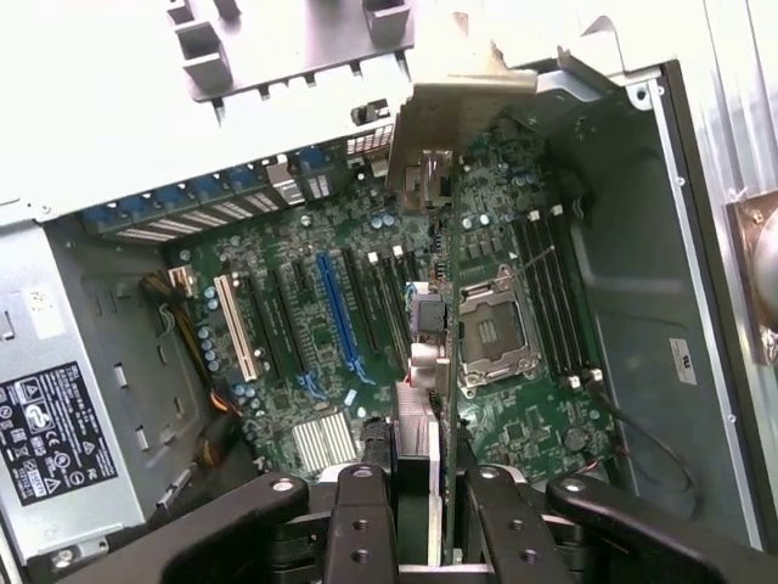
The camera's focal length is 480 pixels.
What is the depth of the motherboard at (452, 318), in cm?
39.8
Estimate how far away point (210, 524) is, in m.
0.086
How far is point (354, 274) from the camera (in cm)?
38.3
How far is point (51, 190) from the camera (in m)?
0.232
